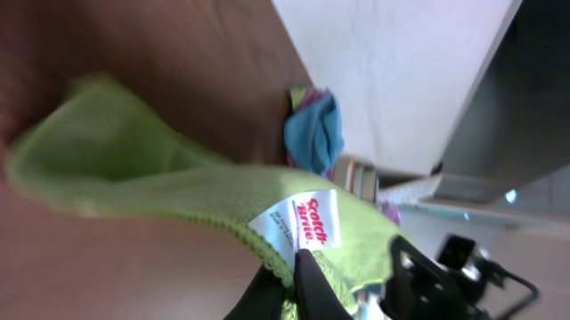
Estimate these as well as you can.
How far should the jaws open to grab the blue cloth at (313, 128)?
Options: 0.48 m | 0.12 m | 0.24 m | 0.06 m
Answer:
0.12 m
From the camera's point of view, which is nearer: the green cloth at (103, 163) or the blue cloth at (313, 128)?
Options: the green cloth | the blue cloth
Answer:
the green cloth
